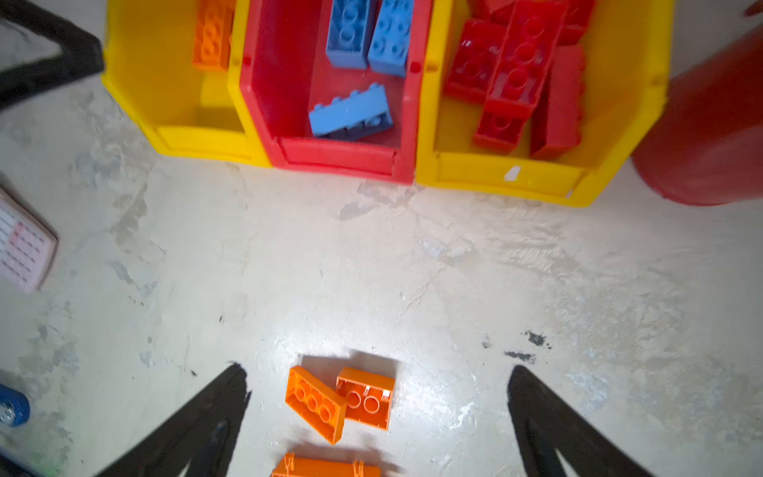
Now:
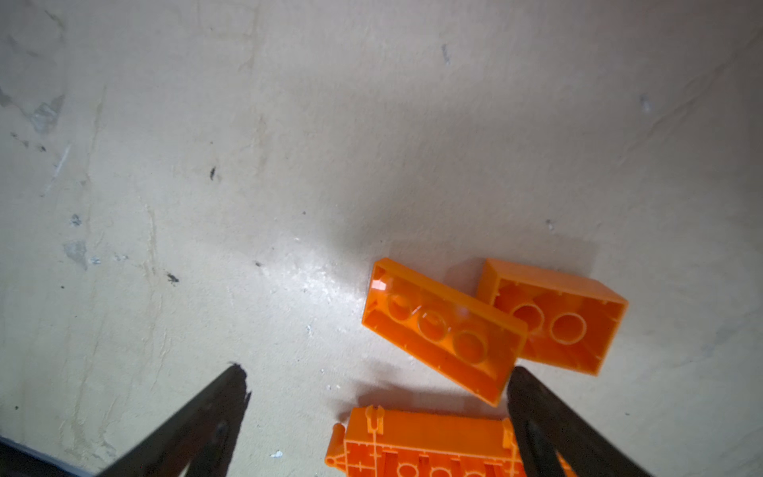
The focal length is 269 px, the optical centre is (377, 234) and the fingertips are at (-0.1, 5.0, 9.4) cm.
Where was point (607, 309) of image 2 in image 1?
[385, 395]
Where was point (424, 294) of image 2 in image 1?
[308, 385]
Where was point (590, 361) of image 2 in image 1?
[383, 422]
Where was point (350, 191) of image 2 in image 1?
[283, 330]
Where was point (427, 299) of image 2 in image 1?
[310, 388]
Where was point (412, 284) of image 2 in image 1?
[304, 379]
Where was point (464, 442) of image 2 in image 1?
[334, 475]
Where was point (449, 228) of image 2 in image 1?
[328, 349]
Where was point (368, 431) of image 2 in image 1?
[284, 467]
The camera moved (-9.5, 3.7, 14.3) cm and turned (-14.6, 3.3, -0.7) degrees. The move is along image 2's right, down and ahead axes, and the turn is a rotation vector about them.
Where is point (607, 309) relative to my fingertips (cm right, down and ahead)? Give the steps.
Same point in image 1: (385, 395)
Lens distortion: small
Corrected for the turn = (385, 395) rotated by (14.6, -3.3, 0.7) degrees = (368, 313)
Parallax in x = 368 - 607 = -239 px
Pixels from centre = 368 - 377 = -9 px
Depth = (focal length * move right - pixels from centre * move ahead) / parallax = (269 * (-9.5) - (-9) * 14.3) / (-239) = (-2555.5 - (-128.7)) / (-239) = -2426.8 / (-239) = 10.2 cm
Right of the camera ≈ 8.8 cm
Down from the camera ≈ 2.7 cm
Offset = (right, down, depth) - fingertips = (8.8, 2.7, 10.2) - (-0.1, 5.0, 9.4) = (8.9, -2.3, 0.8) cm
Is that point where the fingertips would close? no
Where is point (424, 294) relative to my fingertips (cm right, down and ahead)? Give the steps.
Same point in image 1: (308, 385)
Lens distortion: small
Corrected for the turn = (308, 385) rotated by (14.6, -3.3, 0.7) degrees = (298, 305)
Parallax in x = 298 - 424 = -126 px
Pixels from centre = 298 - 377 = -79 px
Depth = (focal length * move right - pixels from centre * move ahead) / parallax = (269 * (-9.5) - (-79) * 14.3) / (-126) = (-2555.5 - (-1129.7)) / (-126) = -1425.8 / (-126) = 11.3 cm
Right of the camera ≈ 2.0 cm
Down from the camera ≈ 2.3 cm
Offset = (right, down, depth) - fingertips = (2.0, 2.3, 11.3) - (-0.1, 5.0, 9.4) = (2.1, -2.7, 1.9) cm
Is that point where the fingertips would close? no
